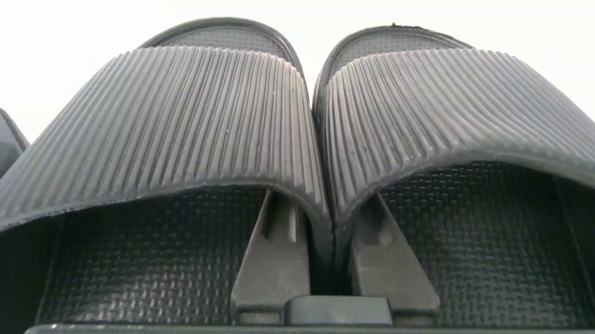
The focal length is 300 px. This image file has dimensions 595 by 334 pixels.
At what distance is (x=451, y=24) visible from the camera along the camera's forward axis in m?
0.33

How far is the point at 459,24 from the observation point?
0.33 m

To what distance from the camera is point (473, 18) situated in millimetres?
332

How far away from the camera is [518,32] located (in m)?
0.32

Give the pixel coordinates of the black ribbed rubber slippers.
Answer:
(204, 111)

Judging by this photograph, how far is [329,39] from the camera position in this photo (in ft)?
1.08

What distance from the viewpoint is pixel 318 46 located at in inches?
12.91
